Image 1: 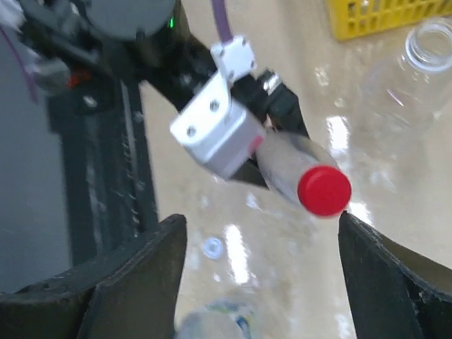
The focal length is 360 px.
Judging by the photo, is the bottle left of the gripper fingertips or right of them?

right

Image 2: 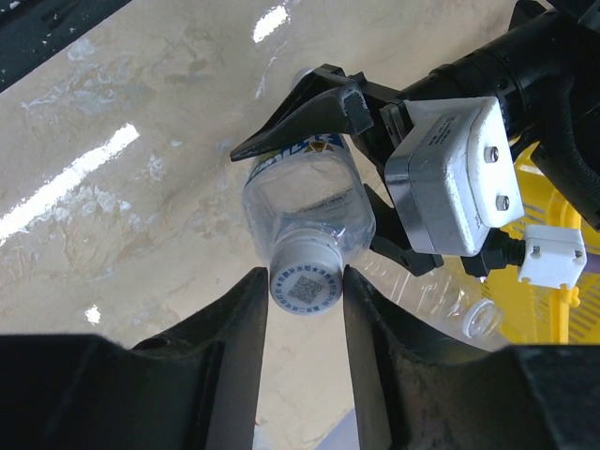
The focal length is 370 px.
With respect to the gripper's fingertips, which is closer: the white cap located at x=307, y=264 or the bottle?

white cap

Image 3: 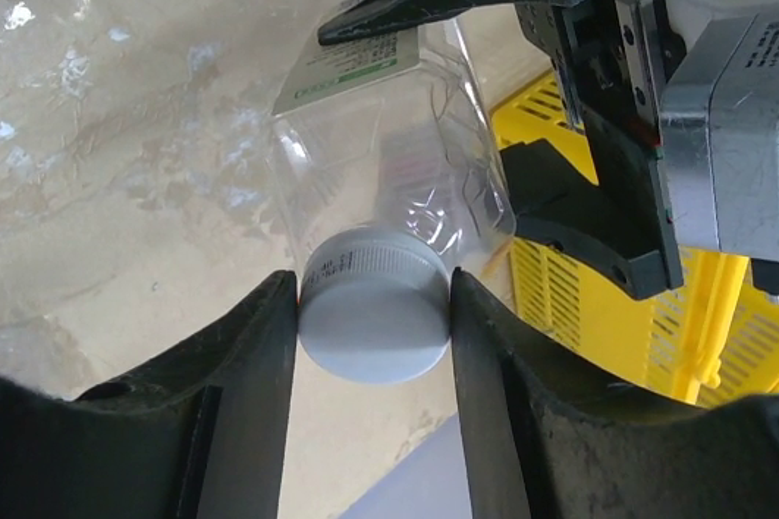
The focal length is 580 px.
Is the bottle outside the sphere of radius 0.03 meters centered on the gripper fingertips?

Yes

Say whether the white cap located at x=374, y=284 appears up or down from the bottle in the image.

down

